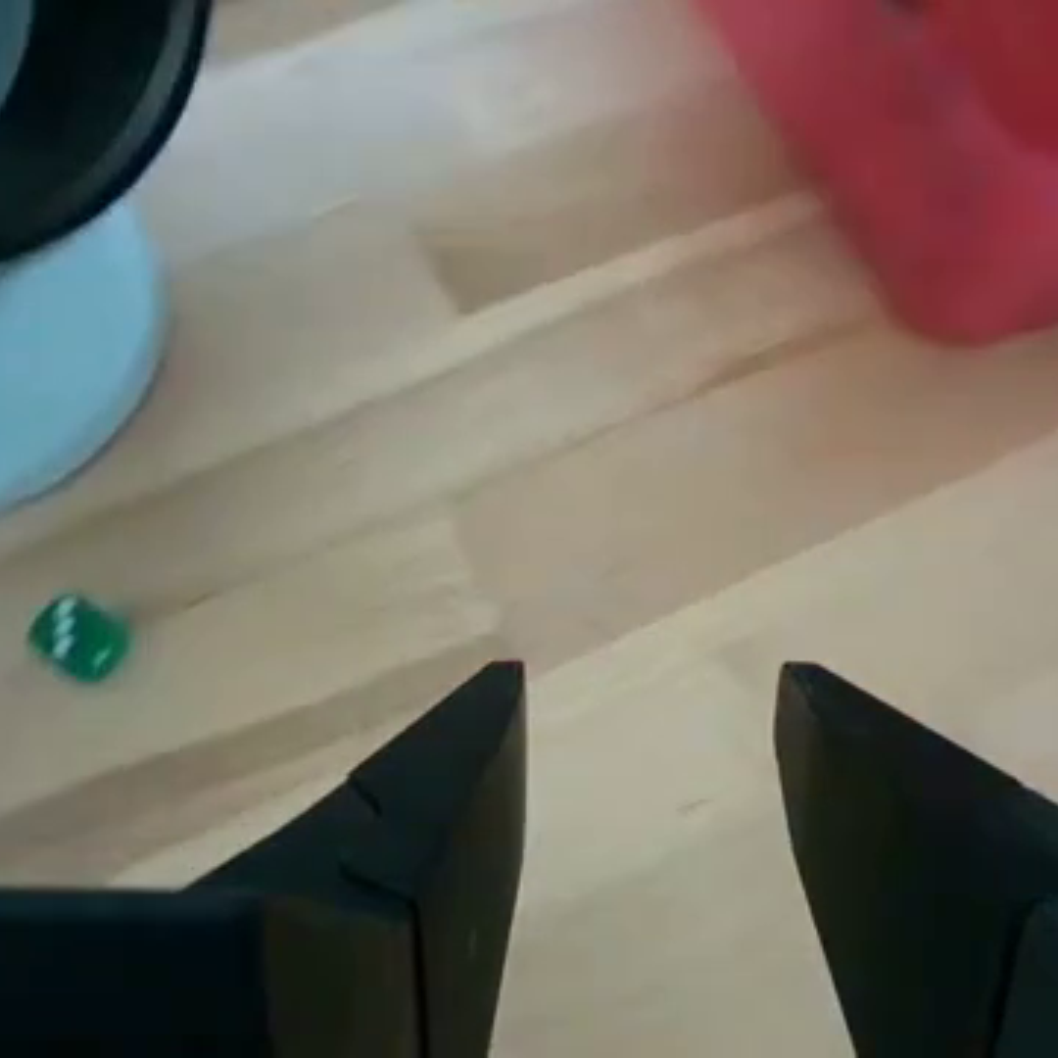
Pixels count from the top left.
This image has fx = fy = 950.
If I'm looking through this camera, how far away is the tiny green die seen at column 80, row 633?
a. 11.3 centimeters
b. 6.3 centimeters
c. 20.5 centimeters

c

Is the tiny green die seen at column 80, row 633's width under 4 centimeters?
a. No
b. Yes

b

